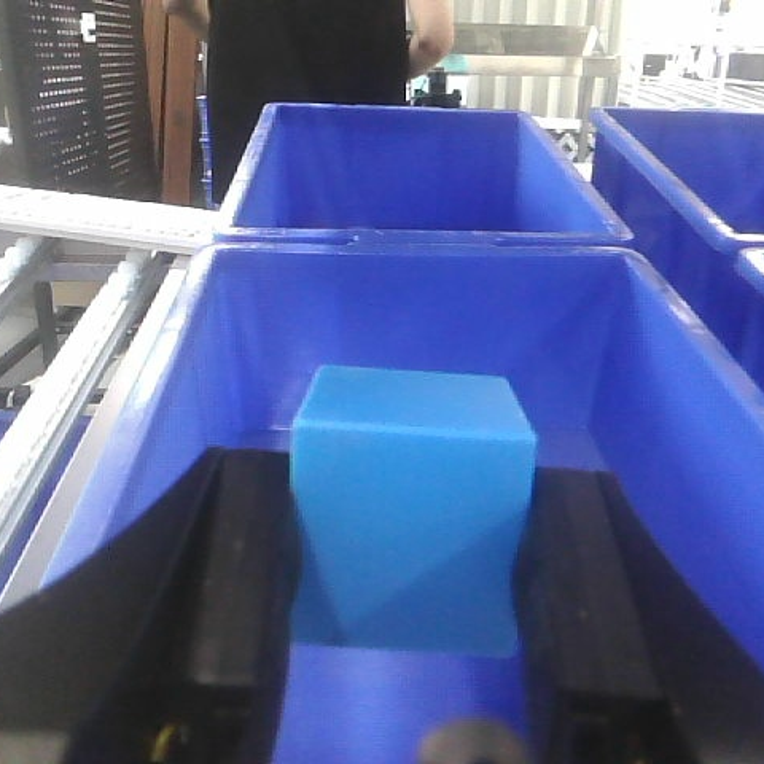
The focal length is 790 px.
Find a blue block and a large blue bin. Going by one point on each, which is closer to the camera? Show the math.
Blue block: pixel (413, 470), depth ~ 11.4 cm
Large blue bin: pixel (327, 174), depth ~ 102.8 cm
Depths: 11.4 < 102.8
Closer: blue block
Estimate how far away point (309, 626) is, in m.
0.127
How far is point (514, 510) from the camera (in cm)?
11.4
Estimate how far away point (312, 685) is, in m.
0.463
